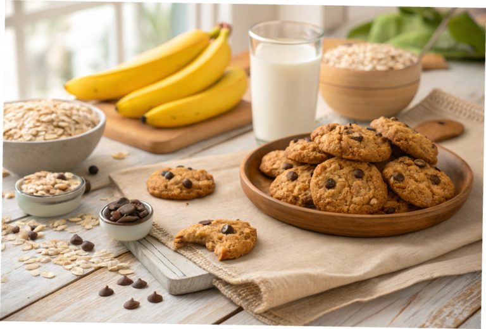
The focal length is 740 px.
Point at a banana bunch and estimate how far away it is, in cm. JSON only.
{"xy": [171, 80], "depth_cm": 93.3}
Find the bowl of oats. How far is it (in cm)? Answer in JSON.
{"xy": [369, 79], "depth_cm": 90.6}
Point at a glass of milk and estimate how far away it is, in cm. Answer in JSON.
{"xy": [285, 78], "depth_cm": 85.4}
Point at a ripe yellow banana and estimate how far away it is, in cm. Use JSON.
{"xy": [143, 68], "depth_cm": 95.1}
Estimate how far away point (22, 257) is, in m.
0.684
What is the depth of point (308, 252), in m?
0.675
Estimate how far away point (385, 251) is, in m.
0.675
